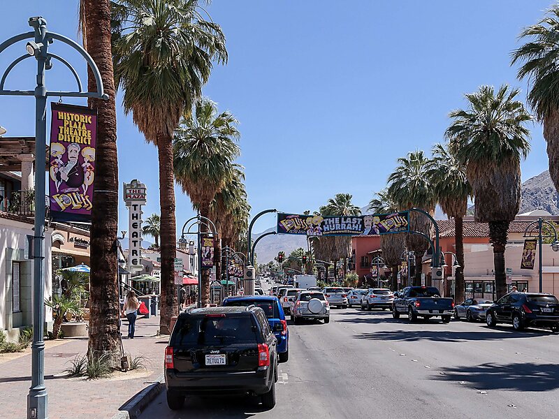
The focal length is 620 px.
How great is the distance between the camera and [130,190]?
35812 mm

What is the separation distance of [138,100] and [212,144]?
15223mm

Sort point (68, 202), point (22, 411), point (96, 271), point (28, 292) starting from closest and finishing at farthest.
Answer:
1. point (22, 411)
2. point (68, 202)
3. point (96, 271)
4. point (28, 292)

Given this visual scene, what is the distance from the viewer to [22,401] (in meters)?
10.3

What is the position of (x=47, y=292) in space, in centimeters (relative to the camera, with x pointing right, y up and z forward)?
(-895, -323, 2405)

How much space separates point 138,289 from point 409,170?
2611cm

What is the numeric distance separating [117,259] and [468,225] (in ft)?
225

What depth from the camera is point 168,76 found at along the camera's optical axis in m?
23.3

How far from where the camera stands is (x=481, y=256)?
183 ft

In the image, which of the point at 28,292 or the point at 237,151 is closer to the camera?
the point at 28,292

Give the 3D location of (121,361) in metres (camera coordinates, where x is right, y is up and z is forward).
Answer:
(-3.47, -3.33, 13.65)

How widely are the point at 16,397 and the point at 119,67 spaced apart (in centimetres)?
1566

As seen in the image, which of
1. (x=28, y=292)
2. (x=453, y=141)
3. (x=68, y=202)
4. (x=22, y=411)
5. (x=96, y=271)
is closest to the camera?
(x=22, y=411)

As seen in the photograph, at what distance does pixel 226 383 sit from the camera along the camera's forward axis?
9680mm

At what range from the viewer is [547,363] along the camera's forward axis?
619 inches

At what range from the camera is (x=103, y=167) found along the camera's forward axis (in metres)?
14.0

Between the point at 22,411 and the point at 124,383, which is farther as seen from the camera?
the point at 124,383

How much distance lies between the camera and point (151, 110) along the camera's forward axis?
2394 centimetres

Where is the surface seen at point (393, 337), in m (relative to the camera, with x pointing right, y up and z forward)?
(4.32, -4.85, 23.55)

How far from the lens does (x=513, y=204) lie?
3631 centimetres

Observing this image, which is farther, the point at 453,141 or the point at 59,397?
the point at 453,141

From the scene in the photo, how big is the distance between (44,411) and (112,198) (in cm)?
626

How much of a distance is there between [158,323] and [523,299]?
720 inches
